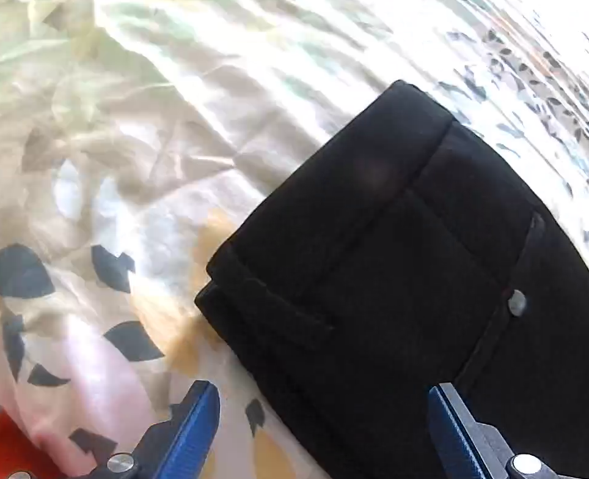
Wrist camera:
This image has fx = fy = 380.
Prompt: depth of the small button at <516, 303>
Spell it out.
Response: Fifteen centimetres

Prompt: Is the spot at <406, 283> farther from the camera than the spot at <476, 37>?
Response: No

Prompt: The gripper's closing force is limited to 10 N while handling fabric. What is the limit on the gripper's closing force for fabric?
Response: 10 N

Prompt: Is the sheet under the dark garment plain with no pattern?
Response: No, it has a leaf pattern.

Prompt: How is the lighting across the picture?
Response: It is uneven, with bright light washing out the upper part of the picture.

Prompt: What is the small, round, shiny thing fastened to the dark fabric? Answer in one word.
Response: Button

